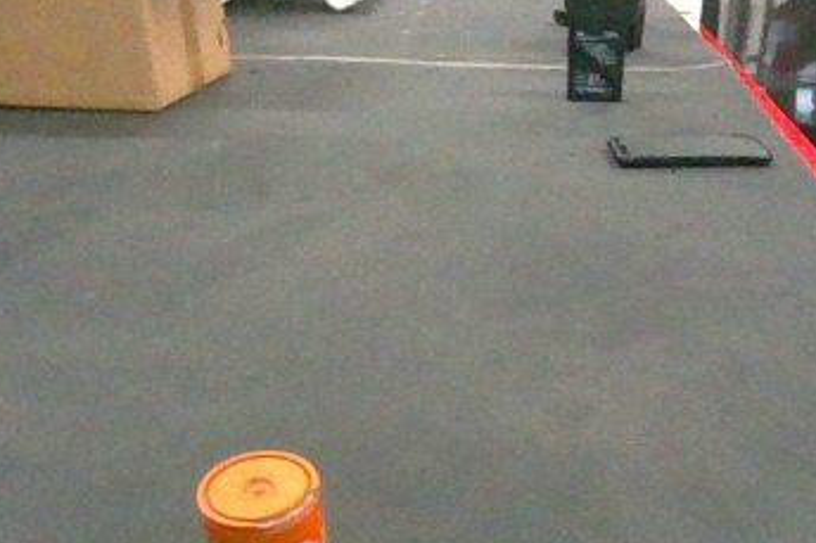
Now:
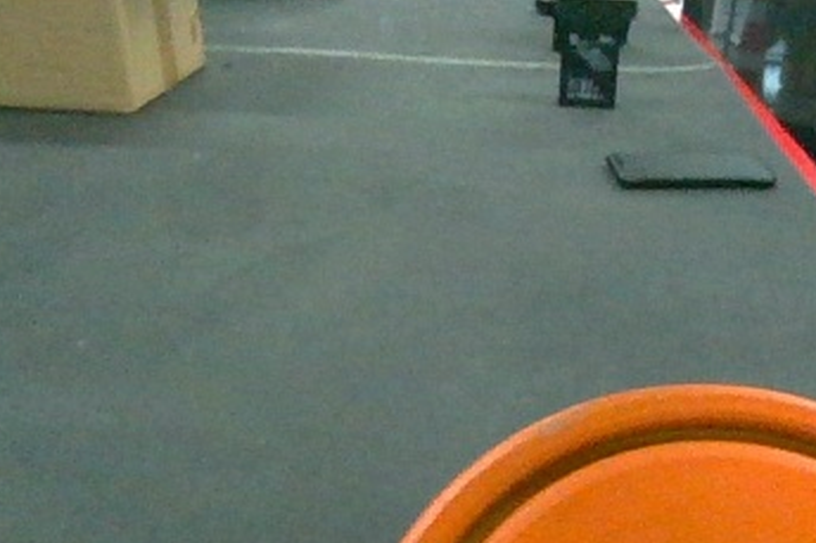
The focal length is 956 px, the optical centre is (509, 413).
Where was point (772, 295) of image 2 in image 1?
[756, 254]
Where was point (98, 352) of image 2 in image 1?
[107, 302]
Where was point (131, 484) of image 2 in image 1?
[126, 406]
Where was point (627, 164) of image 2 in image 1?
[625, 145]
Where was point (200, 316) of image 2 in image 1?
[204, 273]
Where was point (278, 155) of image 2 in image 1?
[292, 143]
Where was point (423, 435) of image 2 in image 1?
[403, 368]
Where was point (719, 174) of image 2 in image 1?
[716, 153]
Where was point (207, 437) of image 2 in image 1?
[200, 369]
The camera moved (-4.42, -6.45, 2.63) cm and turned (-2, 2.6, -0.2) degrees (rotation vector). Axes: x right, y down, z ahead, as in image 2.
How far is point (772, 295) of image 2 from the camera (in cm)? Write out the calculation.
Same point in image 1: (756, 254)
Lens distortion: small
Corrected for the turn = (756, 254) rotated by (2, -2.6, 0.2) degrees = (712, 222)
Disparity in y = 222 - 295 = -73 px
Pixels from centre = 222 - 413 = -191 px
Depth = (focal length * move down - pixels from centre * move ahead) / disparity = (956 * (-6.45) - (-191) * 2.63) / (-73) = (-6166.2 - (-502.33)) / (-73) = -5663.87 / (-73) = 77.6 cm
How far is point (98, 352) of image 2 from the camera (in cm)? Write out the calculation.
Same point in image 1: (107, 302)
Lens distortion: small
Corrected for the turn = (107, 302) rotated by (2, -2.6, 0.2) degrees = (53, 264)
Disparity in y = 264 - 352 = -88 px
Pixels from centre = 264 - 413 = -149 px
Depth = (focal length * move down - pixels from centre * move ahead) / disparity = (956 * (-6.45) - (-149) * 2.63) / (-88) = (-6166.2 - (-391.87)) / (-88) = -5774.33 / (-88) = 65.6 cm
